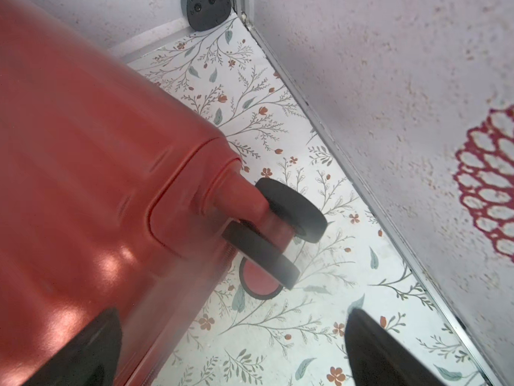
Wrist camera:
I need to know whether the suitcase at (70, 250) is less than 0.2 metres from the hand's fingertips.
Yep.
